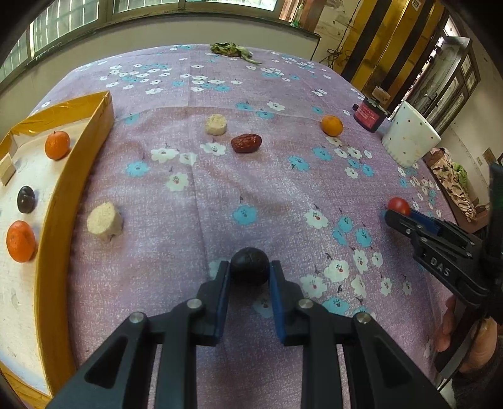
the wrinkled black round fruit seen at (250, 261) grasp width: 2.4cm
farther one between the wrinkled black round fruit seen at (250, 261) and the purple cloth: the purple cloth
